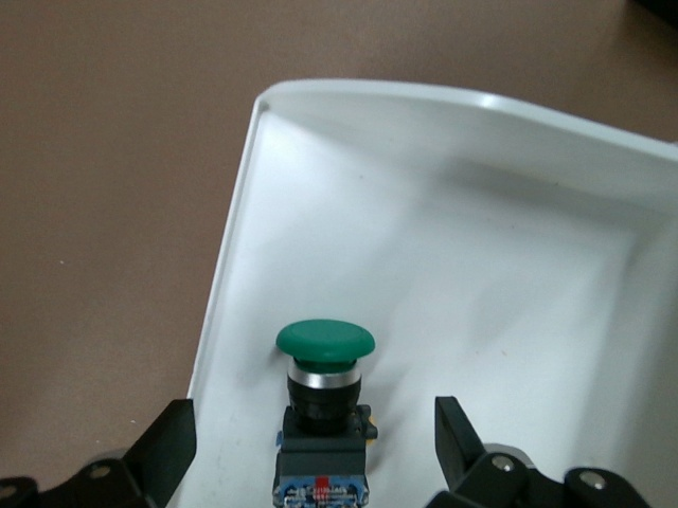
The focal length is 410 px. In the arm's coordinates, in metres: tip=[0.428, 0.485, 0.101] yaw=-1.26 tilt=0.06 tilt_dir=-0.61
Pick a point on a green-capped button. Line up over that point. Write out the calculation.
Green-capped button: pixel (324, 341)
Going straight down, the gripper lands at: (314, 404)
Offset right in the image ≈ 0.004 m
Offset up in the image ≈ 0.027 m
Image right, in the arm's axes = (cos(yaw), sin(yaw)) = (cos(-1.26), sin(-1.26)) = (0.306, -0.952)
Image up, in the arm's axes = (-sin(yaw), cos(yaw)) = (0.952, 0.306)
Move = offset right × image right + offset up × image up = 0.004 × (0.306, -0.952) + 0.027 × (0.952, 0.306) = (0.027, 0.004) m
Target = tip + move = (0.428, 0.485) + (0.027, 0.004) = (0.455, 0.489) m
Length of the move = √(0.027² + 0.004²) = 0.027 m
Already lined up (within 0.02 m)? 0.027 ≥ 0.02, so no
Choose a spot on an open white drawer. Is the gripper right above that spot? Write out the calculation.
Open white drawer: pixel (227, 265)
Going straight down, the gripper lands at: (314, 404)
Offset right in the image ≈ -0.037 m
Offset up in the image ≈ 0.054 m
Image right, in the arm's axes = (cos(yaw), sin(yaw)) = (cos(-1.26), sin(-1.26)) = (0.306, -0.952)
Image up, in the arm's axes = (-sin(yaw), cos(yaw)) = (0.952, 0.306)
Move = offset right × image right + offset up × image up = -0.037 × (0.306, -0.952) + 0.054 × (0.952, 0.306) = (0.040, 0.052) m
Target = tip + move = (0.428, 0.485) + (0.040, 0.052) = (0.468, 0.537) m
Length of the move = √(0.040² + 0.052²) = 0.066 m
Lined up (within 0.02 m)? 0.066 ≥ 0.02, so no
